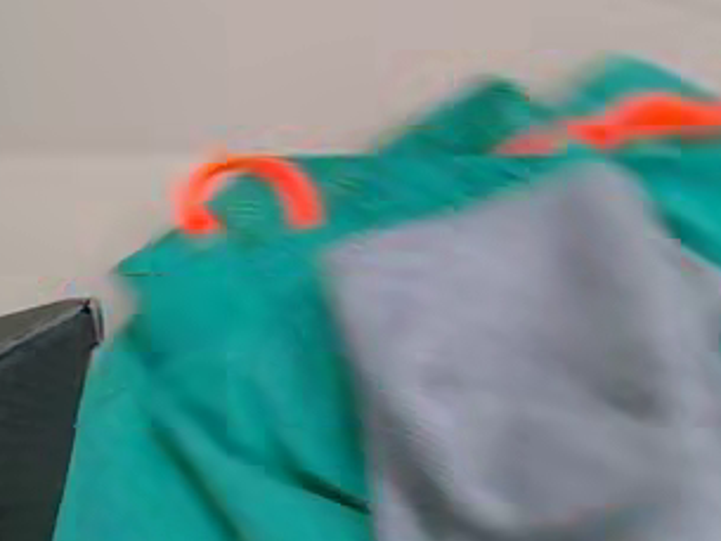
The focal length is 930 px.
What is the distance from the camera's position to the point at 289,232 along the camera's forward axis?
8.89 inches

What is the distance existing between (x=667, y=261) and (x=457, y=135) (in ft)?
0.272

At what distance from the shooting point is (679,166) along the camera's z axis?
232 mm

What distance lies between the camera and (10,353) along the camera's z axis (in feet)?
0.264

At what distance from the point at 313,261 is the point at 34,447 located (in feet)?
0.441

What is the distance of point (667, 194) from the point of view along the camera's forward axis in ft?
0.746

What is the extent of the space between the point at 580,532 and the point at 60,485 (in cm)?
10.7

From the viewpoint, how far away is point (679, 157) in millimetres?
233

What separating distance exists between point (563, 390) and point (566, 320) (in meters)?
0.017

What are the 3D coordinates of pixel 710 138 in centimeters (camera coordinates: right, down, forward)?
(9.3, -3.5, 24.1)

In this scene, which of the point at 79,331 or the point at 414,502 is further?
the point at 414,502

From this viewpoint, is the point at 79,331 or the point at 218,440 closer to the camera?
the point at 79,331

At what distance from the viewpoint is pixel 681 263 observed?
20.8 cm

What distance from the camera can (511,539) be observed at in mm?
174

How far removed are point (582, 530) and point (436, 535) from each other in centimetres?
2.8

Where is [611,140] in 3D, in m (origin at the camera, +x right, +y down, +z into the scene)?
(0.066, -0.034, 0.242)

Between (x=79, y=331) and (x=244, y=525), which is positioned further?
(x=244, y=525)

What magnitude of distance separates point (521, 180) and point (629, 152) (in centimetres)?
3.1

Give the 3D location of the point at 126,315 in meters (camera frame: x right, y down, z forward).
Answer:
(-0.065, 0.012, 0.259)

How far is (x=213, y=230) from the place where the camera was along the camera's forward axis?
23.2cm

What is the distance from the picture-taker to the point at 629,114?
24.7 centimetres
